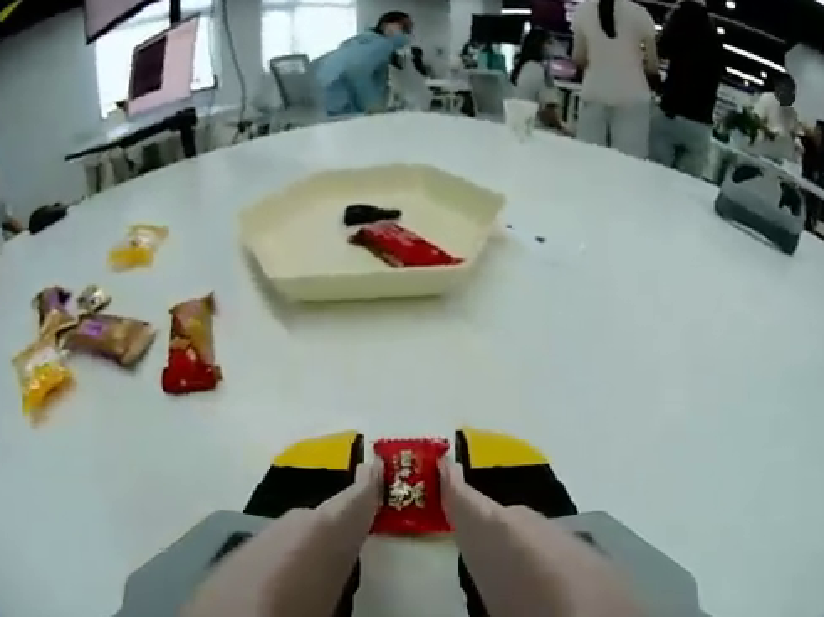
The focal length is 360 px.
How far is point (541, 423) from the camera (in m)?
0.15
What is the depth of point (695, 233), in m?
0.33
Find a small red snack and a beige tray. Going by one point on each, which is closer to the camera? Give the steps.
Small red snack: pixel (410, 510), depth ≈ 10.1 cm
Beige tray: pixel (294, 233), depth ≈ 29.5 cm
Compare the depths: 10.1 < 29.5
Answer: small red snack
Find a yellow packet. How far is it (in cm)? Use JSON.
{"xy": [138, 250], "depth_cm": 26.6}
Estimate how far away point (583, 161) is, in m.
0.56
